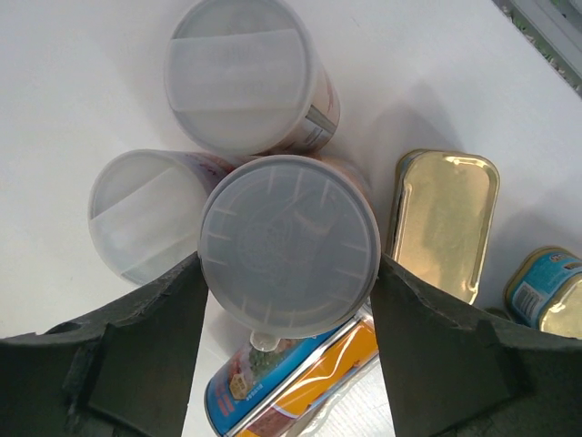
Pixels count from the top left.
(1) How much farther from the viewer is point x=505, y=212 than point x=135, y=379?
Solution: Approximately 166 millimeters
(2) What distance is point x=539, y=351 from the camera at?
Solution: Approximately 48 millimeters
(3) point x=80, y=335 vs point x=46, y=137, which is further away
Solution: Point x=46, y=137
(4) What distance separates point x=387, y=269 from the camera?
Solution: Approximately 123 millimeters
